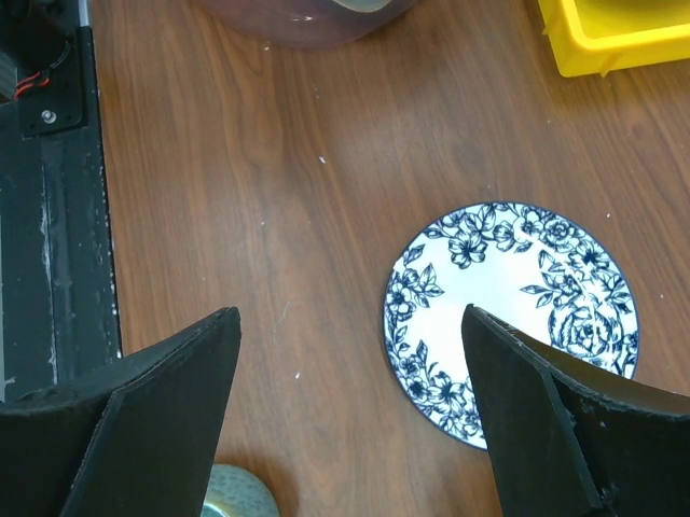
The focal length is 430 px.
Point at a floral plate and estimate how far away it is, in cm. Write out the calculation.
Location: (513, 259)
Opposite edges: (393, 366), (613, 260)
Size in the image = √((613 - 393)² + (366 - 260)²) = 244 px
Real size ≈ 21.2 cm
Depth = focal length × real size / size in the image = 430 × 21.2 / 244 = 37.4 cm
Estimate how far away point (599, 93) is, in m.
0.428
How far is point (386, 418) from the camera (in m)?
0.372
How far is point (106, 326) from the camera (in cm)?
40.5
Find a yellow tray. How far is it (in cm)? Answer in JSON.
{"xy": [590, 40], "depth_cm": 37.2}
